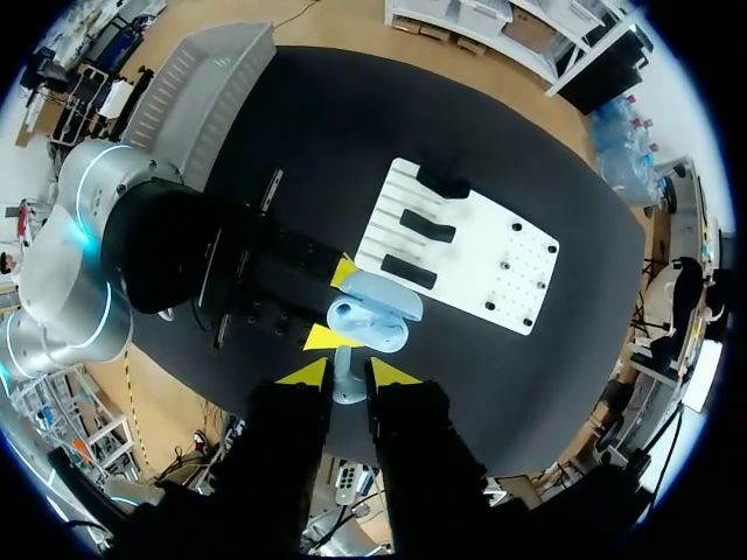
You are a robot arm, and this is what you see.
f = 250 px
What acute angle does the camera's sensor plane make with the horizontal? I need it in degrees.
Roughly 6 deg.

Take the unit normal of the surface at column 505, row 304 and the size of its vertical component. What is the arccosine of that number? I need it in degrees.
Roughly 1 deg.

